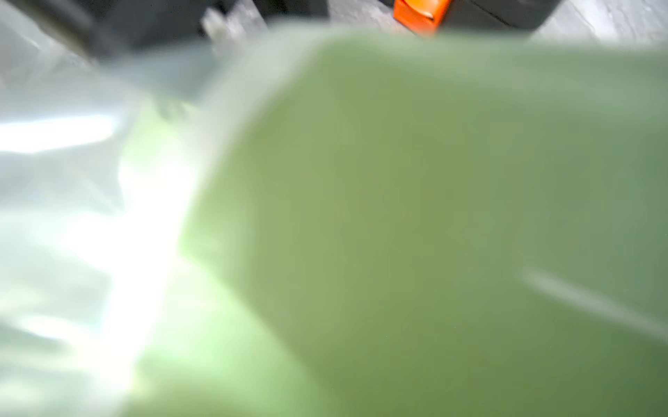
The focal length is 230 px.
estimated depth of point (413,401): 94 mm
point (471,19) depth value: 163 mm
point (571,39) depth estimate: 206 mm
